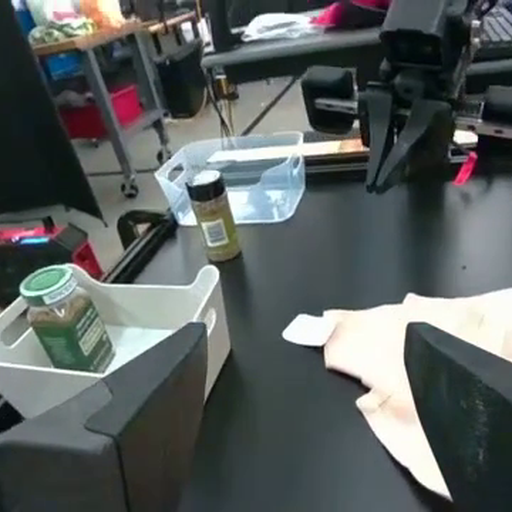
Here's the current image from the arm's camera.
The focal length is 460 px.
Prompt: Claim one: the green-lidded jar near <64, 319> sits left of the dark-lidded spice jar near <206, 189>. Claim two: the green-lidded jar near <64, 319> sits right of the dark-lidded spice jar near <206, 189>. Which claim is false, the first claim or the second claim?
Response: the second claim

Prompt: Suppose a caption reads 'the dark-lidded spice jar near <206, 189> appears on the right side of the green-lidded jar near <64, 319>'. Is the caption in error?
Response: no

